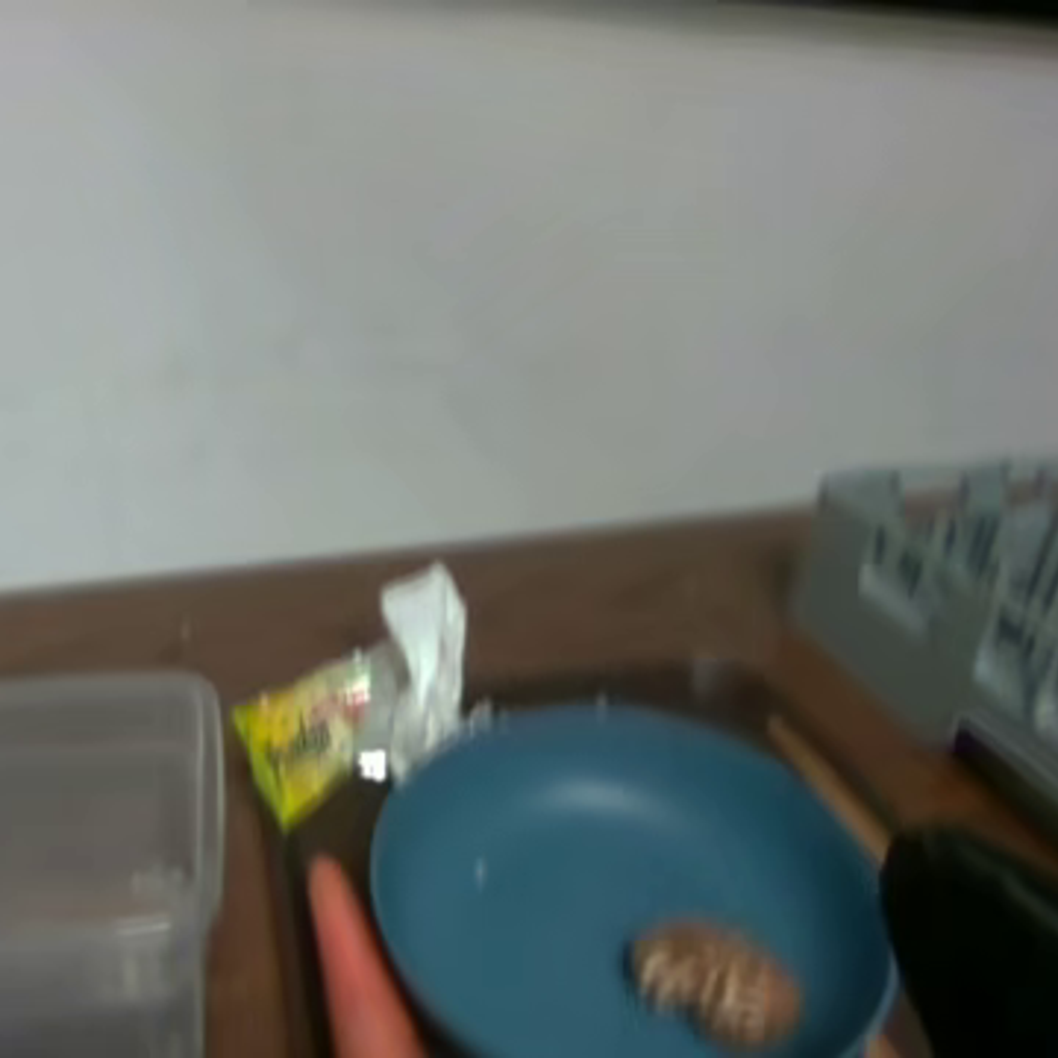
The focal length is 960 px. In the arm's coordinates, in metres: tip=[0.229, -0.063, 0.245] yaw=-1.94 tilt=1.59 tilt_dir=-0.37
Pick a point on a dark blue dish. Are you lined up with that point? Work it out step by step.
Dark blue dish: pixel (601, 821)
Going straight down, the gripper lands: below the image
Offset right in the image ≈ 0.090 m
Offset up in the image ≈ 0.277 m
Image right, in the arm's axes = (cos(yaw), sin(yaw)) = (cos(-1.94), sin(-1.94)) = (-0.361, -0.933)
Image up, in the arm's axes = (-sin(yaw), cos(yaw)) = (0.933, -0.361)
Move = offset right × image right + offset up × image up = 0.090 × (-0.361, -0.933) + 0.277 × (0.933, -0.361) = (0.226, -0.184) m
New position = tip + move = (0.229, -0.063) + (0.226, -0.184) = (0.455, -0.247) m
Distance to move = √(0.226² + (-0.184)²) = 0.291 m
Lined up (within 0.02 m)? 0.291 ≥ 0.02, so no
